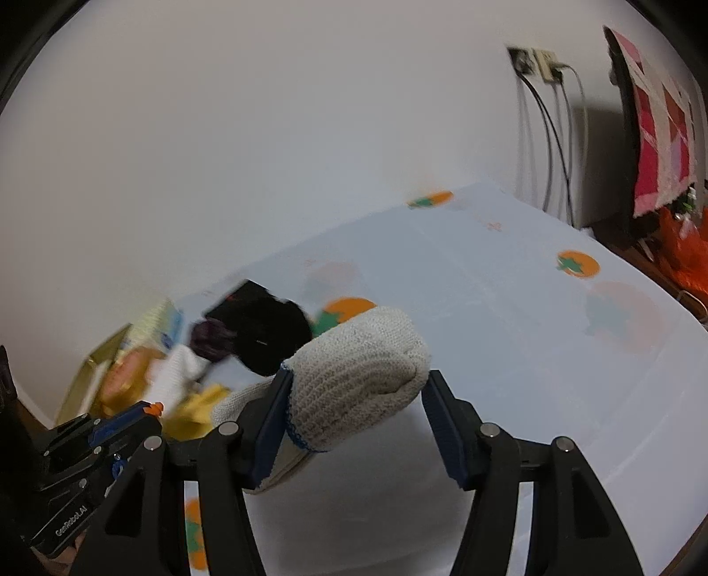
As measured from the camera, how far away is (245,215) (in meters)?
0.431

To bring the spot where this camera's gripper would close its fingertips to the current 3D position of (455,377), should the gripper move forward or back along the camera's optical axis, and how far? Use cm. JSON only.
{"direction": "forward", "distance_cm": 4.0}

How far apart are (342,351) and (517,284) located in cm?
19.5

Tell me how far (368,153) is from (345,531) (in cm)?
48.0

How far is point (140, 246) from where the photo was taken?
40.8 centimetres

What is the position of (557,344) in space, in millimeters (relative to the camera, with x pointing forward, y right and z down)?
(155, 145, 28)

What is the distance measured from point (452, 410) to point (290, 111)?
454 millimetres

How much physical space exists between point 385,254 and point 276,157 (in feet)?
0.815

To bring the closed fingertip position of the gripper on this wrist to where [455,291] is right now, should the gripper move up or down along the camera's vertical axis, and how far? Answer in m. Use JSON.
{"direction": "up", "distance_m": 0.049}

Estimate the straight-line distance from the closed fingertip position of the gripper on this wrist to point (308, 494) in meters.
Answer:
0.080

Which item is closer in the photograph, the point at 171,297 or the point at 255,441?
the point at 255,441

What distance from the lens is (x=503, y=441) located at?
0.064 meters

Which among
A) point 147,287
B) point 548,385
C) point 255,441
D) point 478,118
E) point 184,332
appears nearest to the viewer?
point 255,441

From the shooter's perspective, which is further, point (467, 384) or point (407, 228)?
point (407, 228)

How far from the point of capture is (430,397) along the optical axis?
0.098 m

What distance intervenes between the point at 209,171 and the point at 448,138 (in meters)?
0.423

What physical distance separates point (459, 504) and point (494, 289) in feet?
0.596

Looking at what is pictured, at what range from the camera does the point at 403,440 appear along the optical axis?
145 mm

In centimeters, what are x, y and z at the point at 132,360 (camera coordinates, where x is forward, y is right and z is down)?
(23.3, -25.9, 6.3)

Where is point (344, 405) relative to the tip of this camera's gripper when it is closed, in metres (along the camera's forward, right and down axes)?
(-0.033, -0.005, 0.000)

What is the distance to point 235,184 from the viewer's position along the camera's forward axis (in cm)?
39.6

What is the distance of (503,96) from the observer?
14.15 inches

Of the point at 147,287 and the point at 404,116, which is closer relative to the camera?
the point at 404,116

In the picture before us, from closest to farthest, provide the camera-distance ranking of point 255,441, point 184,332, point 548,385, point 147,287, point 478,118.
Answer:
point 255,441
point 548,385
point 184,332
point 478,118
point 147,287

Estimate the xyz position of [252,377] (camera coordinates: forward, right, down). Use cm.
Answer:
(22.9, -9.5, 6.6)

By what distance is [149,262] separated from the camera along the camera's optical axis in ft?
1.420

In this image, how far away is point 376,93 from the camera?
34.7 cm
